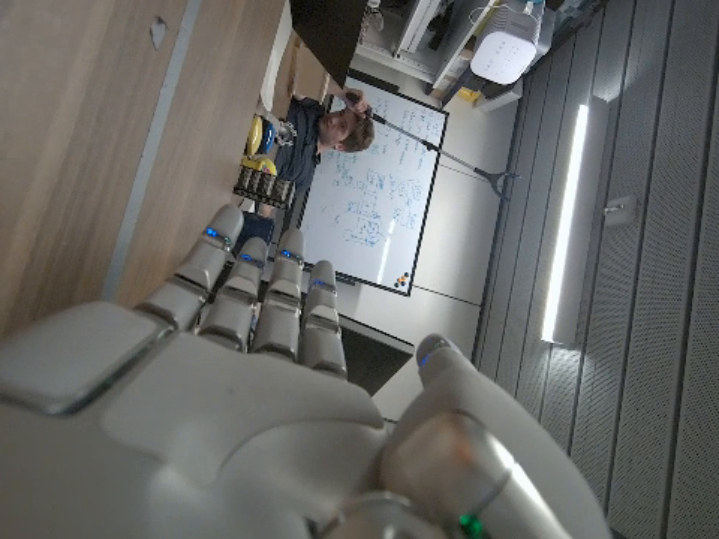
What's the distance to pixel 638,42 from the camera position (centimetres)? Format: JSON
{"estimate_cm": 177.7}
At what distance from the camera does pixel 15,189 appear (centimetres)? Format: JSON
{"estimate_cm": 12.6}
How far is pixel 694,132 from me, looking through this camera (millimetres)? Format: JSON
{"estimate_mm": 1430}
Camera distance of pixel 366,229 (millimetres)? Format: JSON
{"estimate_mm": 2084}
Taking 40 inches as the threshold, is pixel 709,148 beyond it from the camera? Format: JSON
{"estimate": true}
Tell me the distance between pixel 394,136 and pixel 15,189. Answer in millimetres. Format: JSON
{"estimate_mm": 2193}
